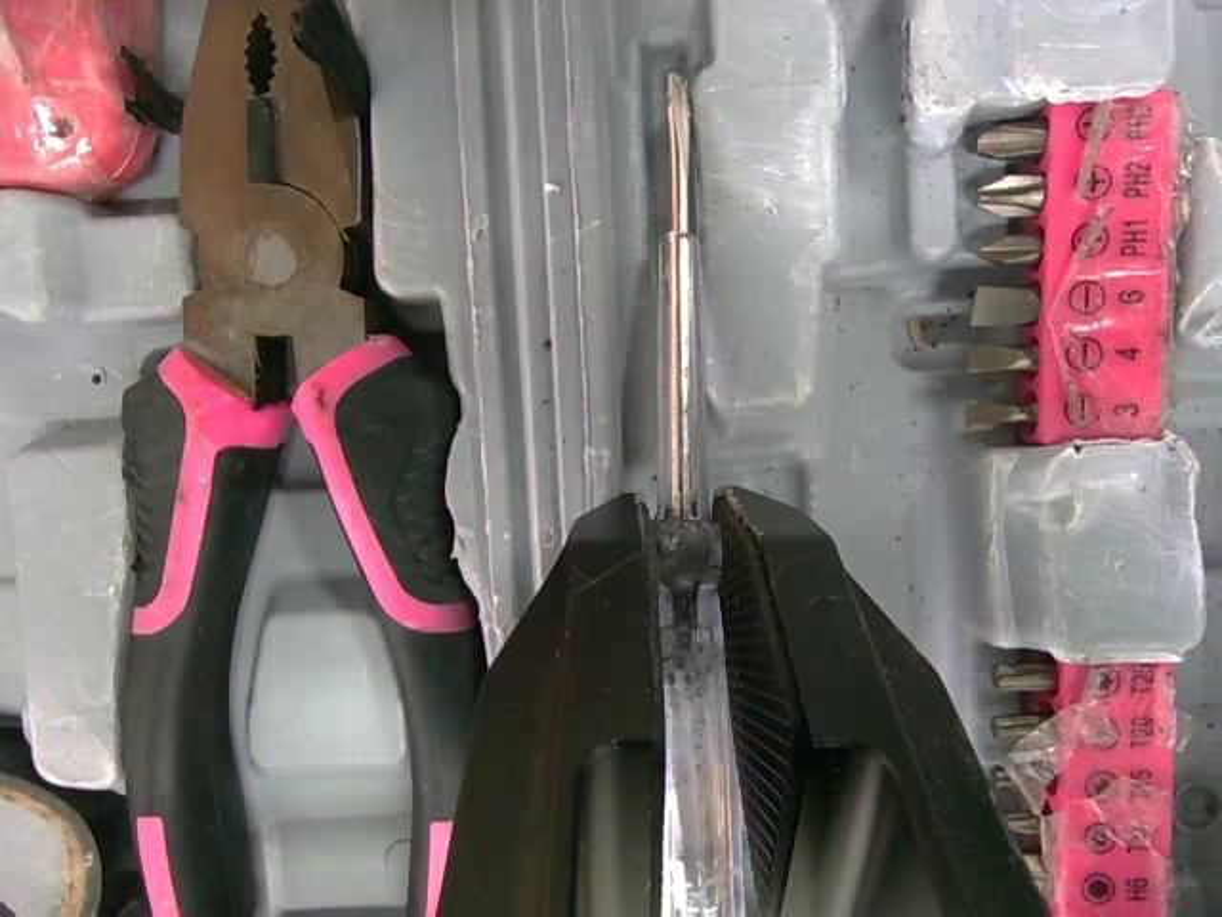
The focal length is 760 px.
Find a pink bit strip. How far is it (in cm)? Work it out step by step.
Location: (1081, 383)
Endpoints: (1097, 439), (1114, 99)
Apparent span = sqrt((1114 - 1097)**2 + (439 - 99)**2) = 340 px
Physical span ~ 4.5 cm
Distance from the camera = focal length * physical span / apparent span = 760 * 4.5 / 340 = 10.1 cm
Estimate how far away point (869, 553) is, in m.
0.118
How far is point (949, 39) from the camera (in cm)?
10.3
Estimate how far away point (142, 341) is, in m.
0.118
